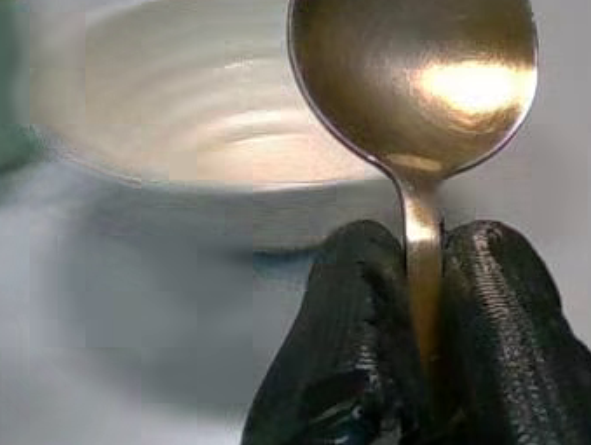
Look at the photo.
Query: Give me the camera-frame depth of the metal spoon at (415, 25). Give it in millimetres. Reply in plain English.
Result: 118 mm or so.
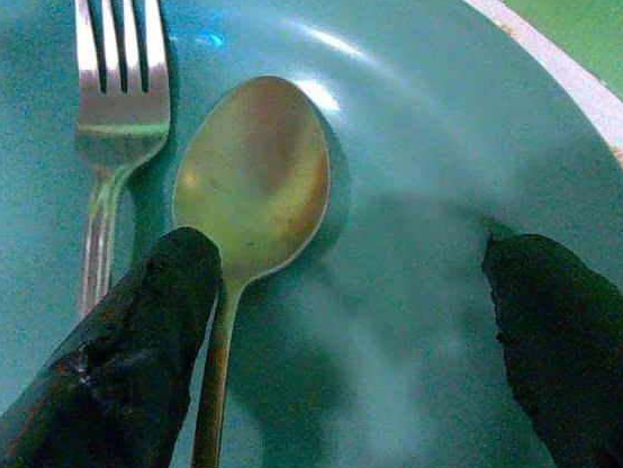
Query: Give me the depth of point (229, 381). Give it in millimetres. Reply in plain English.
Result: 102 mm or so.
